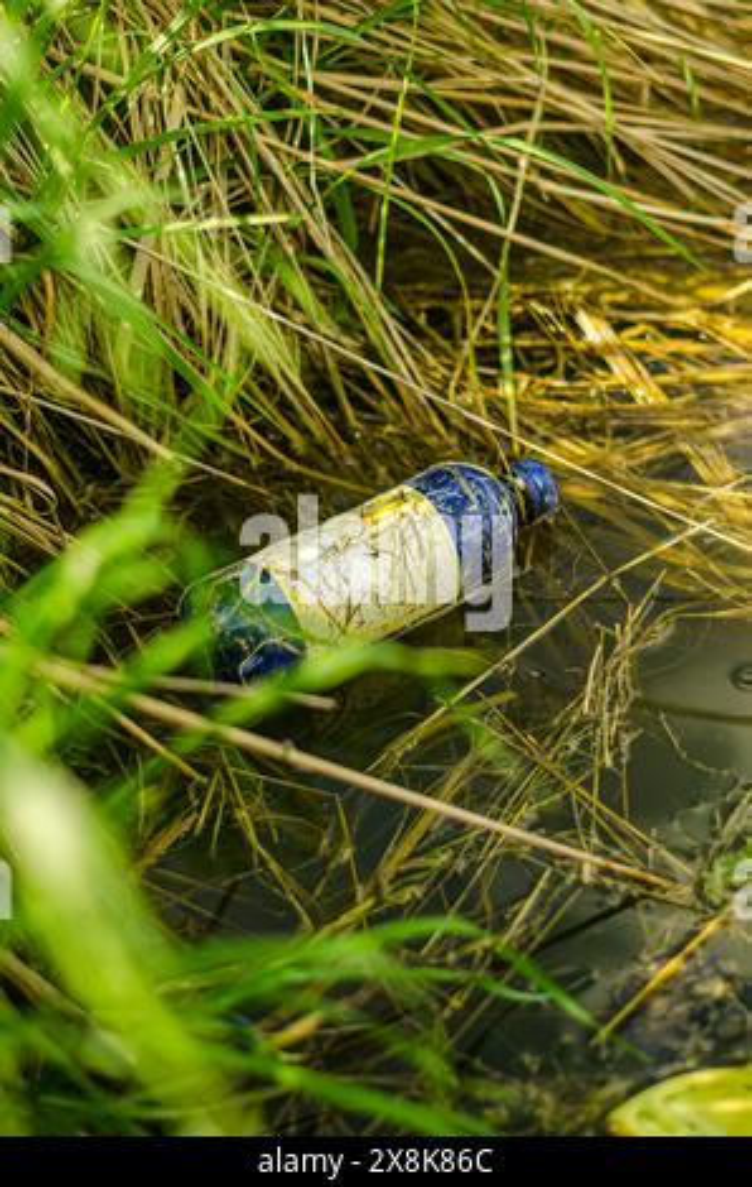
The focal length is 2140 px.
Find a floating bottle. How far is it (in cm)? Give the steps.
Pixel: (377, 566)
Edge pixels: (213, 637), (556, 493)
Size in pixels = sqrt((556 - 213)^2 + (637 - 493)^2) = 372 px
True size: about 20.0 cm
Distance from the camera = focal length * true size / size in pixels = 2140 * 20.0 / 372 = 115.1 cm
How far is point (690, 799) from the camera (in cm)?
104.3
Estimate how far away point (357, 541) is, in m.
1.151
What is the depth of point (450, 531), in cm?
116.2
